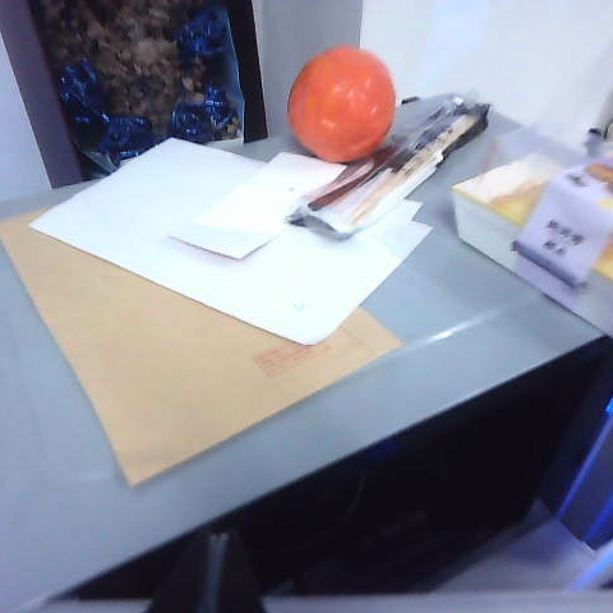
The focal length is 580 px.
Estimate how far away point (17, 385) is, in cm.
27.3
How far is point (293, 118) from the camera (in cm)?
41.5
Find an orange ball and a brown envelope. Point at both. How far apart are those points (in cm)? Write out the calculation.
Orange ball: at (344, 96), depth ≈ 38.6 cm
Brown envelope: at (176, 376), depth ≈ 27.4 cm
Difference in the image plane ≈ 19.6 cm
Depth difference = 38.6 - 27.4 = 11.2 cm
Straight-line distance = sqrt(difference in the image plane^2 + depth difference^2) = sqrt(19.6^2 + 11.2^2) = 22.6 cm
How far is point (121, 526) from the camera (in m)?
0.219
